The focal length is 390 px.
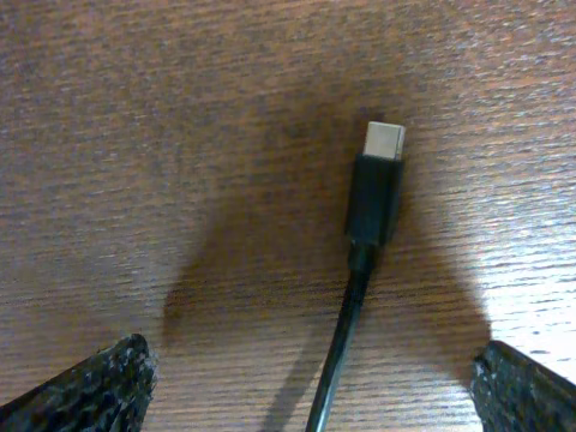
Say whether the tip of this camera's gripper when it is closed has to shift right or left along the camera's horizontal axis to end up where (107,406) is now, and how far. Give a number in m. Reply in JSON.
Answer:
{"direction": "left", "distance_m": 0.043}

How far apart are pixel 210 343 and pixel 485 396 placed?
0.070 meters

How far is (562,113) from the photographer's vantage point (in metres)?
0.081

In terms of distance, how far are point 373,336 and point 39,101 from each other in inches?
3.97

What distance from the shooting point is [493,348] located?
0.087m

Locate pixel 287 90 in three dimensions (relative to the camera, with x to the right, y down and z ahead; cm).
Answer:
(0.0, -2.8, 8.9)

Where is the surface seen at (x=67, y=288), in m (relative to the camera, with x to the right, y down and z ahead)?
(-0.059, 0.019, 0.108)

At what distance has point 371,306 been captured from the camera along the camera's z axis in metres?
0.097

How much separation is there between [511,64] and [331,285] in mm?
65

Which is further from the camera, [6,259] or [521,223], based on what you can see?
[6,259]

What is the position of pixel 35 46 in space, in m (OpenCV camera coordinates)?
(-0.059, -0.040, 0.095)

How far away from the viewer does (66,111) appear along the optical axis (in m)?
0.098

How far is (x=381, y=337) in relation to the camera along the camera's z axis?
9.9cm

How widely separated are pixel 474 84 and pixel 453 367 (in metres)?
0.070

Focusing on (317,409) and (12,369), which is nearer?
(317,409)

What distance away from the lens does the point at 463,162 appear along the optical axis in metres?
0.086

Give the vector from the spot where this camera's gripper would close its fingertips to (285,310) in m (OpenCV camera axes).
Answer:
(-0.008, -0.010, 0.006)

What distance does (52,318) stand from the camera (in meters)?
0.111

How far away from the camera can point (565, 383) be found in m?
0.067

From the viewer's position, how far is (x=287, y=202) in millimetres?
94

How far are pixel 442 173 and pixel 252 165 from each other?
0.044m

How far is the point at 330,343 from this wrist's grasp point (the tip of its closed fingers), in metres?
0.007

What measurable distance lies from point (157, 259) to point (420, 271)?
0.066m

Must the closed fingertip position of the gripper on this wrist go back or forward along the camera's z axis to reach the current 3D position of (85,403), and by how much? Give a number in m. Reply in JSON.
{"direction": "back", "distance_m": 0.023}
